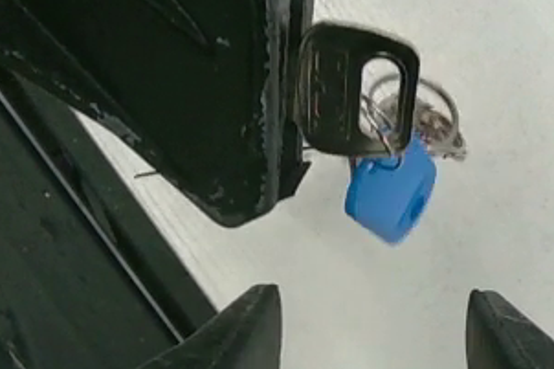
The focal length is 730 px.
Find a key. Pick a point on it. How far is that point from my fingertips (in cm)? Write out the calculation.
Where the fingertips would meet: pixel (372, 301), depth ≈ 14.9 cm
Key: pixel (331, 111), depth ≈ 12.0 cm
Forward = object depth - fingertip depth = 12.0 - 14.9 = -2.9 cm
Right of the fingertips ≈ -0.6 cm
Down from the fingertips ≈ -3.5 cm
Distance = √(forward² + right² + down²) = √((-2.9)² + (-0.6)² + (-3.5)²) = 4.6 cm
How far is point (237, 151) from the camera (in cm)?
12.0
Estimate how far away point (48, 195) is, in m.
0.338
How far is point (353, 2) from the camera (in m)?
0.355
